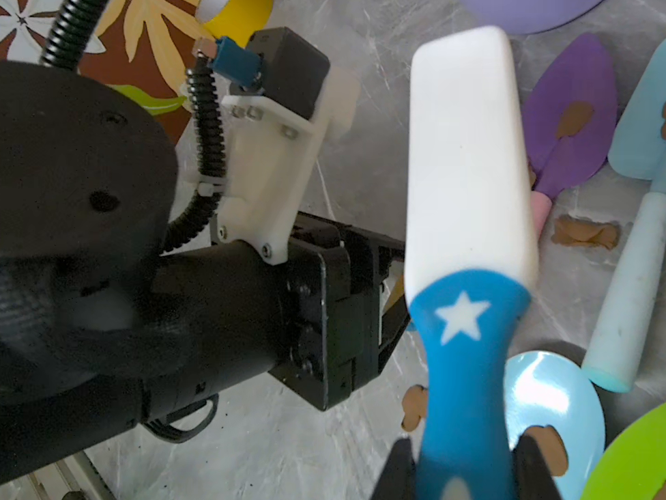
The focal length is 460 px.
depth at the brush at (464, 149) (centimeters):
12.2
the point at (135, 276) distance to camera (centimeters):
13.2
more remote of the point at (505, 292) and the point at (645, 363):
point at (645, 363)
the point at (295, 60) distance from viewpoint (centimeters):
20.0
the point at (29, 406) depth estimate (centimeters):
16.2
